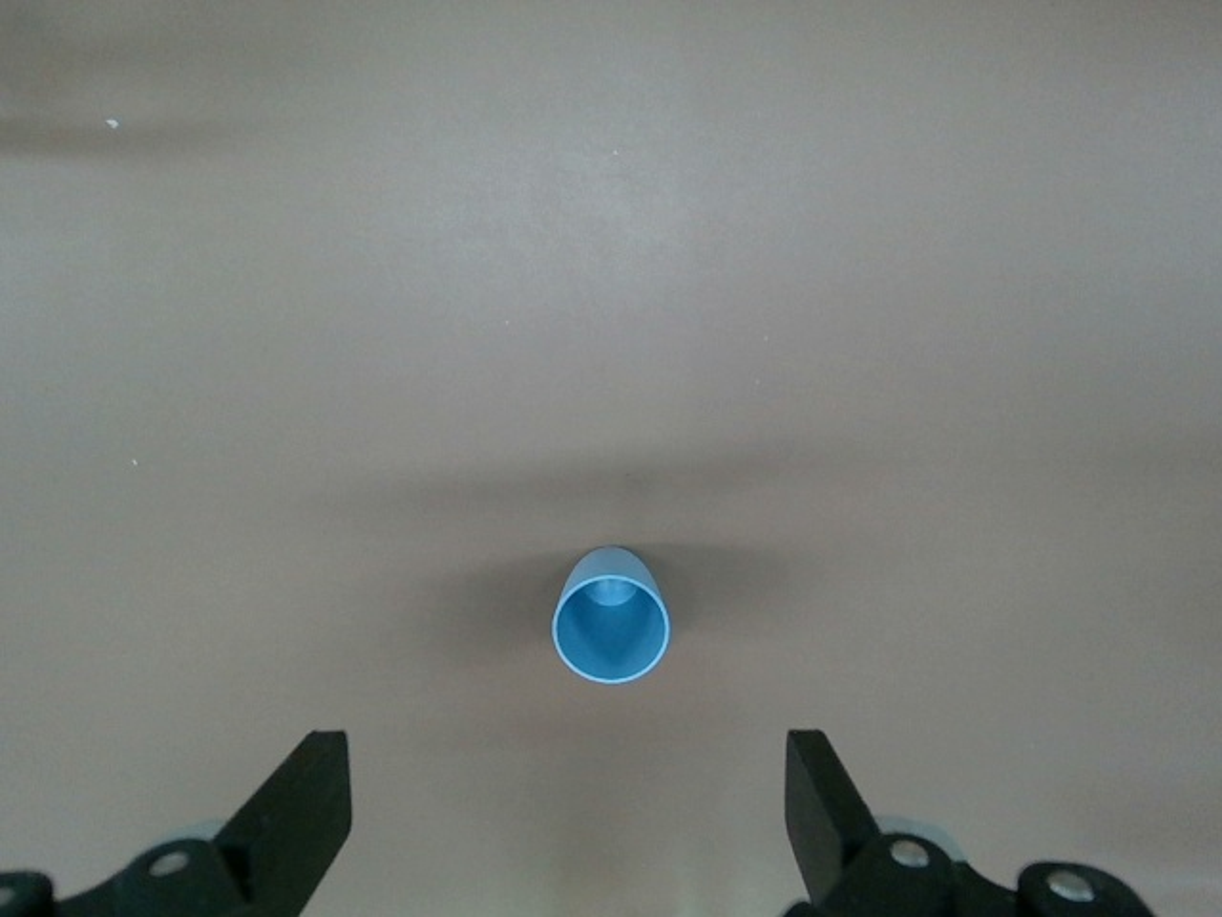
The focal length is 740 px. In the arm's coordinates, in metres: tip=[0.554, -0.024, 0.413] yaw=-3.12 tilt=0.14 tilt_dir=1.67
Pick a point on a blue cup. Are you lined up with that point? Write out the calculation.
Blue cup: at (613, 621)
Where the gripper would land: (596, 427)
Error right in the picture ≈ 0.010 m
Error up in the picture ≈ -0.154 m
Picture right, in the arm's axes = (cos(yaw), sin(yaw)) = (cos(-3.12), sin(-3.12)) = (-1.000, -0.022)
Picture up, in the arm's axes = (-sin(yaw), cos(yaw)) = (0.022, -1.000)
Move = error right · picture right + error up · picture up = 0.010 · (-1.000, -0.022) + (-0.154) · (0.022, -1.000) = (-0.013, 0.154) m
Goal = tip + move = (0.554, -0.024) + (-0.013, 0.154) = (0.541, 0.130) m
Length of the move = √((-0.013)² + 0.154²) = 0.155 m
Lined up (within 0.02 m)? 0.155 ≥ 0.02, so no
